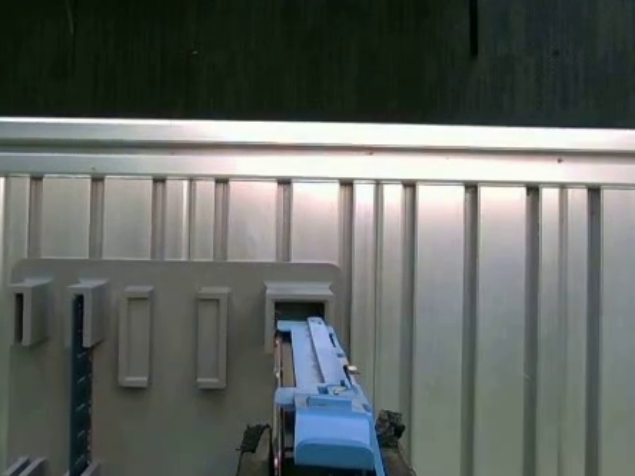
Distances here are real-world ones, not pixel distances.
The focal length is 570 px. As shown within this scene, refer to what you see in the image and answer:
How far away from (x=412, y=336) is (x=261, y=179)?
5.42 inches

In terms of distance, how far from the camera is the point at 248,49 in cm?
111.2

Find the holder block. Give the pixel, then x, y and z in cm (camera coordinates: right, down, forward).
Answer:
(169, 345), at (-9.1, 6.5, 34.4)

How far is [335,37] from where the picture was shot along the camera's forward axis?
3.673ft

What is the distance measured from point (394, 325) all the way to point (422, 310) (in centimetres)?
2.0

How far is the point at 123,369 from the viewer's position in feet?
1.106

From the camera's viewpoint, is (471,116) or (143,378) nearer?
(143,378)

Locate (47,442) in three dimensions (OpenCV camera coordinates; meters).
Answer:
(-0.166, 0.126, 0.344)

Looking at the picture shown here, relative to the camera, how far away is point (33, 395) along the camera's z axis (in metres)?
0.343

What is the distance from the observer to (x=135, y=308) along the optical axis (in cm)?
33.9

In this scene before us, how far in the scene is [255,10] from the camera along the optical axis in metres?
1.111

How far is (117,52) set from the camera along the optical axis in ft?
3.612

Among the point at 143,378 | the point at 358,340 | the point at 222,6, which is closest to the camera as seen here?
the point at 143,378

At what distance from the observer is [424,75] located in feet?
3.712

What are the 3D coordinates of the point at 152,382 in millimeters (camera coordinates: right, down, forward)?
(-101, 88, 345)

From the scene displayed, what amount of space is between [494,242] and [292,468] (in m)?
0.271

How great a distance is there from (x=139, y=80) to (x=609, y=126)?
3.130 ft

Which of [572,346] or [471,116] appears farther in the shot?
[471,116]
